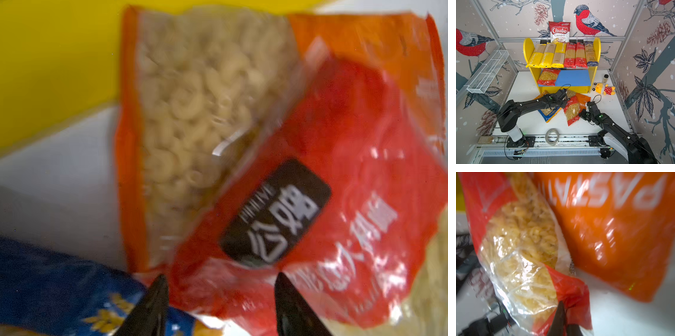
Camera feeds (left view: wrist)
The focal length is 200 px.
Prompt: How far are the gripper fingertips from the blue-orange bag @ 13,271?
Response: 12.2 centimetres

Prompt: Which side would I find the red pasta bag @ 337,179 on relative to my fingers, left or right?
Response: Right

Prompt: How should I move — left/right, up/down — so the gripper aims at the orange bag @ 207,102?
Response: Left by 0.6 centimetres / up by 6.6 centimetres

